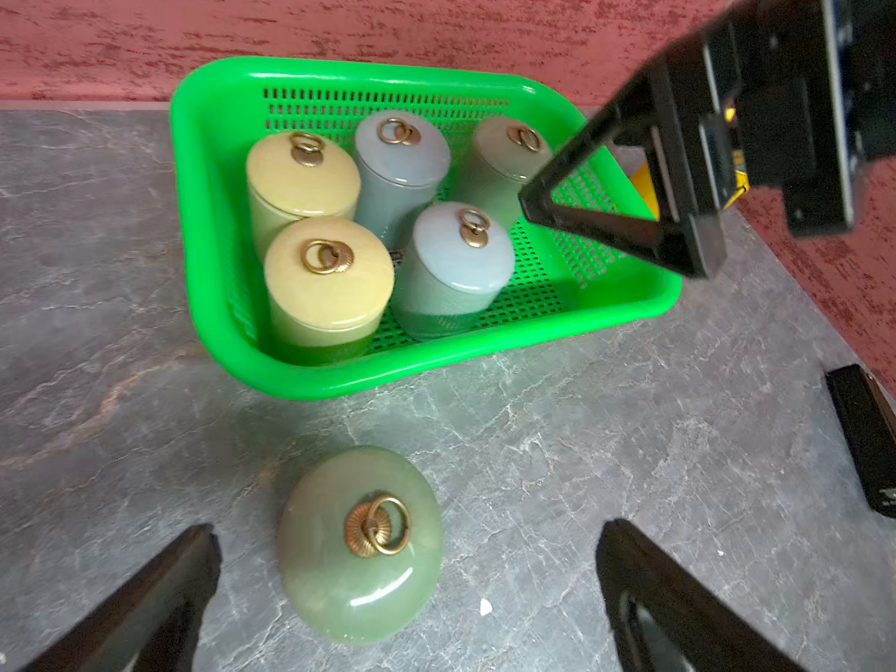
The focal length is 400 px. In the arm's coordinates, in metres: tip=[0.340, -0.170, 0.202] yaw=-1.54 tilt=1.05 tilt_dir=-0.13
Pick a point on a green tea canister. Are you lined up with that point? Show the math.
Green tea canister: at (359, 544)
Where the gripper would land, going straight down: (349, 559)
Error right in the picture ≈ 0.003 m
Error up in the picture ≈ 0.005 m
Picture right, in the arm's axes = (cos(yaw), sin(yaw)) = (cos(-1.54), sin(-1.54)) = (0.031, -1.000)
Picture up, in the arm's axes = (-sin(yaw), cos(yaw)) = (1.000, 0.031)
Move = error right · picture right + error up · picture up = 0.003 · (0.031, -1.000) + 0.005 · (1.000, 0.031) = (0.005, -0.003) m
New position = tip + move = (0.340, -0.170) + (0.005, -0.003) = (0.345, -0.173) m
Length of the move = √(0.005² + (-0.003)²) = 0.006 m
Lined up (within 0.02 m)? 0.006 < 0.02, so yes
